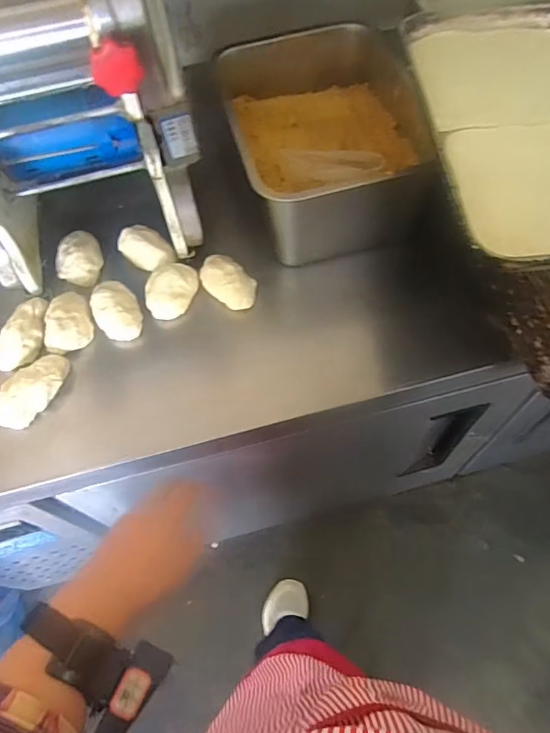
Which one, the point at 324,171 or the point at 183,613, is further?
the point at 183,613

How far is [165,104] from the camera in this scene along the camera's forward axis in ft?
1.632

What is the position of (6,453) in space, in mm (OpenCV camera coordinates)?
(-419, 136, 737)

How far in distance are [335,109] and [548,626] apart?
1.234m

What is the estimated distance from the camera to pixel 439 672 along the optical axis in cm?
109.1

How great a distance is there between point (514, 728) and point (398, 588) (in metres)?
0.349

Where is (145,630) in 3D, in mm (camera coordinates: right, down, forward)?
(-305, 619, 1104)

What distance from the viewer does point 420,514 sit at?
1225 millimetres

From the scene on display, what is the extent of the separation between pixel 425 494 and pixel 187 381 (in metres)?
0.707

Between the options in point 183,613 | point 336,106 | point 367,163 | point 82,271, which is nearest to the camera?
point 367,163

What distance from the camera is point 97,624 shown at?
330mm

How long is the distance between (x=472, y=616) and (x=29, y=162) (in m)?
1.297

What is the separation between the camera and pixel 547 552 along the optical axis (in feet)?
3.941

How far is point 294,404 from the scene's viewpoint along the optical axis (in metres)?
0.926

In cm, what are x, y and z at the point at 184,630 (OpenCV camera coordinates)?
(-22.0, 64.2, 114.6)

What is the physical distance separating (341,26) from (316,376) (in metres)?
0.564

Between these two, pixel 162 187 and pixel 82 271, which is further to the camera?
pixel 82 271

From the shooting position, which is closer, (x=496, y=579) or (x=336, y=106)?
(x=336, y=106)

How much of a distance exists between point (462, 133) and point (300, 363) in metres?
0.481

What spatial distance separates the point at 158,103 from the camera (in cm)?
49.4

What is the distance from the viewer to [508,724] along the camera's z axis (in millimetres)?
1024

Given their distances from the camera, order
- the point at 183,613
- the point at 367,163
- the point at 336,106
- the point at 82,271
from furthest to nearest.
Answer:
the point at 183,613
the point at 336,106
the point at 82,271
the point at 367,163

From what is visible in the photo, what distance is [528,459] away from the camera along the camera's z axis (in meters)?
1.278
